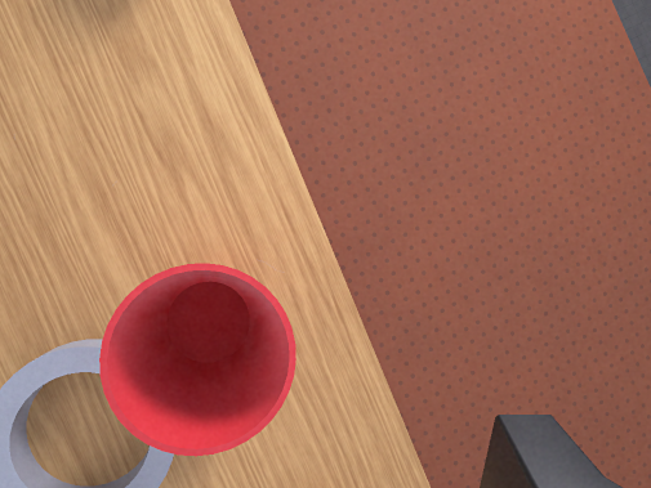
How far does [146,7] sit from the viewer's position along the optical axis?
1.026 feet

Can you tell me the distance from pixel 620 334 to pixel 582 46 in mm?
216

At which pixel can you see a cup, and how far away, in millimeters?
(197,359), 314 millimeters

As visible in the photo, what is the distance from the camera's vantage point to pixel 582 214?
374mm

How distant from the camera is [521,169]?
36.5 centimetres

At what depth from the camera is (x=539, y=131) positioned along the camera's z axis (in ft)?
1.206

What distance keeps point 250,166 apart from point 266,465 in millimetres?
196

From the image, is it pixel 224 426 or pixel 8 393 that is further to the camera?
pixel 8 393

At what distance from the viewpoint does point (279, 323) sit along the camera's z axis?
229 mm

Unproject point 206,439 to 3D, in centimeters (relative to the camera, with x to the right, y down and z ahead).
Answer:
(-5.2, 8.6, 22.0)

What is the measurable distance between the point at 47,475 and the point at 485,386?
0.290 metres

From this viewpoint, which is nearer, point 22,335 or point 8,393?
point 8,393

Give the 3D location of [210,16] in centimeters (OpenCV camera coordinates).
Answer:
(-7.5, -14.9, 32.1)

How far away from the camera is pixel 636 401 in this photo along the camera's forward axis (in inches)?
15.05

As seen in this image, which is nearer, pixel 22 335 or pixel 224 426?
pixel 224 426

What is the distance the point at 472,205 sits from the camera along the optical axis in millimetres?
357

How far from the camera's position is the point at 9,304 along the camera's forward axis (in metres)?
0.296

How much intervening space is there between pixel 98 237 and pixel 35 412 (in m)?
0.112
